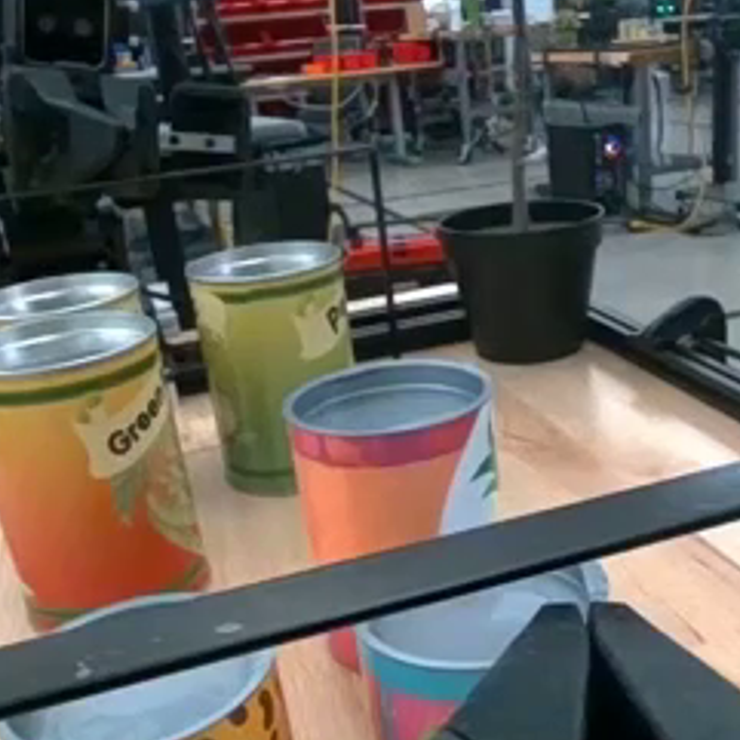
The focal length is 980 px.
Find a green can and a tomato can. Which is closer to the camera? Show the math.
Green can: pixel (271, 302), depth ≈ 41.6 cm
Tomato can: pixel (59, 379), depth ≈ 32.7 cm
Compare the depths: 32.7 < 41.6
Closer to the camera: tomato can
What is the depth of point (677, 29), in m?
3.40
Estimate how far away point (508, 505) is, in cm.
48.2
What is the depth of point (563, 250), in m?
0.70
